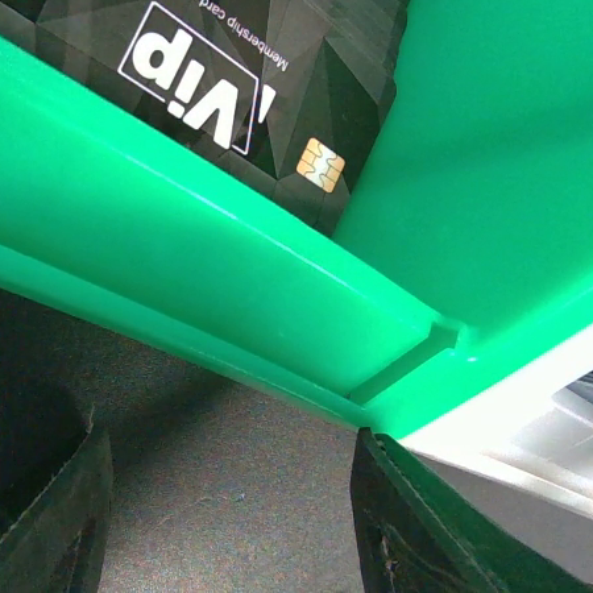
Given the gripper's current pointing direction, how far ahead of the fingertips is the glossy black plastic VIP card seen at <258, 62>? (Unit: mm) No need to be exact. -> ~39 mm
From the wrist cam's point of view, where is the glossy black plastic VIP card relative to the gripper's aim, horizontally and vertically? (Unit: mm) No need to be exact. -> 5 mm to the right; 66 mm up
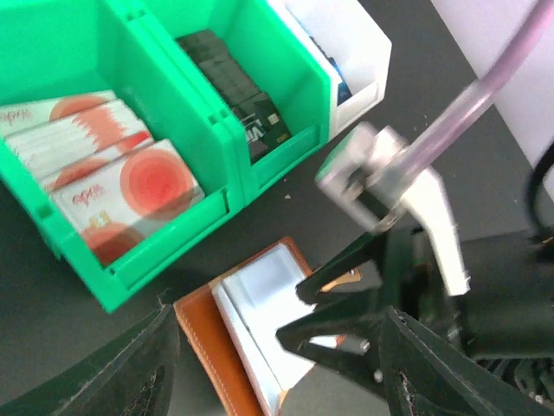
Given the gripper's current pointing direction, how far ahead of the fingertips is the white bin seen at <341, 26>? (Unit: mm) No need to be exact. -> ~355 mm
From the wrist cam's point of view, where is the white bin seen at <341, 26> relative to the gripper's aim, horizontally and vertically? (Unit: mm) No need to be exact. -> 65 mm to the right; 94 mm up
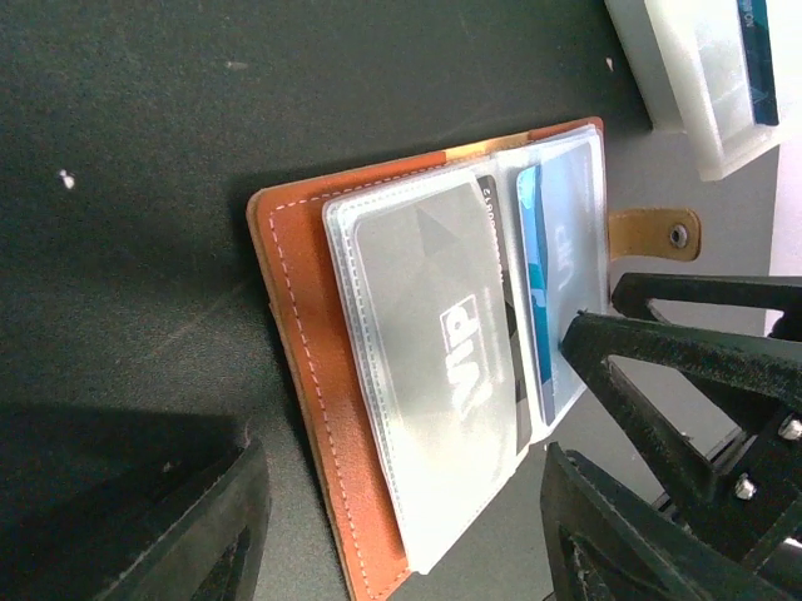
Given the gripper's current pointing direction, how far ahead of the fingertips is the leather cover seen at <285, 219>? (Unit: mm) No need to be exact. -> ~20 mm
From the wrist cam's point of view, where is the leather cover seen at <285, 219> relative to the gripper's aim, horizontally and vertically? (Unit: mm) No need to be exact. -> 23 mm to the left; 45 mm up
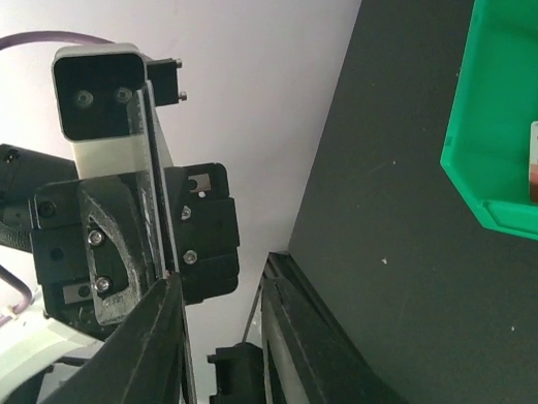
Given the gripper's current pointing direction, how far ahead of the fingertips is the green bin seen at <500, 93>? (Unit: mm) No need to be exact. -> ~210 mm
